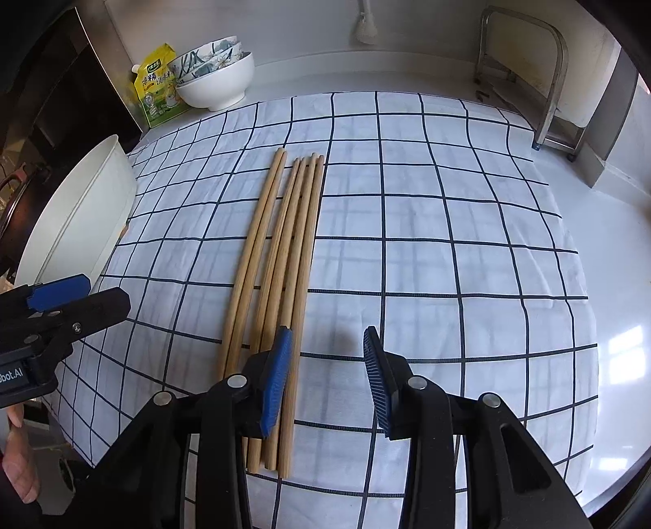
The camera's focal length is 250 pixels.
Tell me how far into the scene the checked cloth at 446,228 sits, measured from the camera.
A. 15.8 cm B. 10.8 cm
A

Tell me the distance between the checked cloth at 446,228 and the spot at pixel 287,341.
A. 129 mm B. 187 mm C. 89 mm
A

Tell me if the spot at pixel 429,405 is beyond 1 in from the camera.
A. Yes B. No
A

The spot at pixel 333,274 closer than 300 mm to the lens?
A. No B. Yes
B

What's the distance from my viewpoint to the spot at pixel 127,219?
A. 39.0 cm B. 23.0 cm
B

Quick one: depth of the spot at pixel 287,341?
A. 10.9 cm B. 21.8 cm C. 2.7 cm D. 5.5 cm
A

